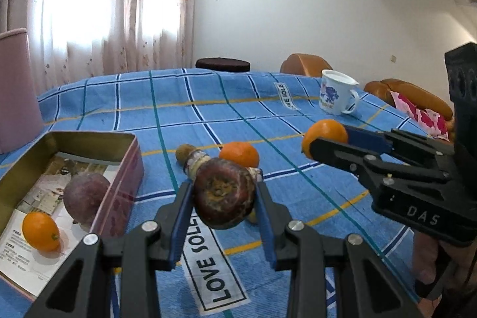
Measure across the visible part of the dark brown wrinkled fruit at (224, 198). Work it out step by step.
Actual size ≈ 4.1 cm
Endpoints: (222, 158), (226, 229)
Size in the image = sqrt((226 - 222)^2 + (229 - 158)^2) = 71 px
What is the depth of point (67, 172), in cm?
20.1
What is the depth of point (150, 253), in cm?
6.5
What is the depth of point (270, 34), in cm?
225.1
